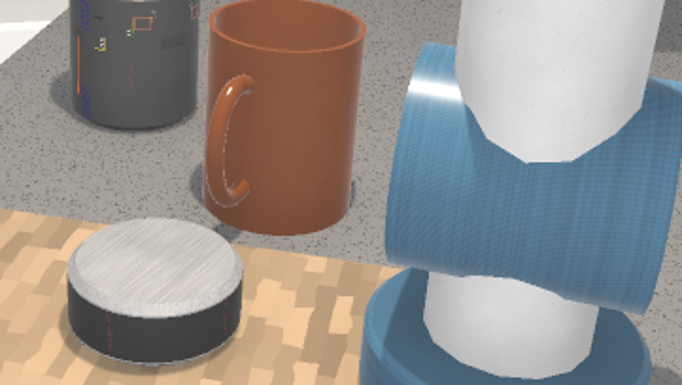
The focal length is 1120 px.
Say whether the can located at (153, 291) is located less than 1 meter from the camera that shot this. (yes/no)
yes

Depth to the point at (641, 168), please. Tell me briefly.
The camera is 0.427 meters from the point at (641, 168).

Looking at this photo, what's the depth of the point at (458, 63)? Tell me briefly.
Around 0.447 meters.

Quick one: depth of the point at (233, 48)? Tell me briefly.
Approximately 0.596 meters.

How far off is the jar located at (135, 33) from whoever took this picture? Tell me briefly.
Estimated at 0.703 meters.

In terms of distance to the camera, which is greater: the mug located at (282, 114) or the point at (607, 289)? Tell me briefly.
The mug located at (282, 114).

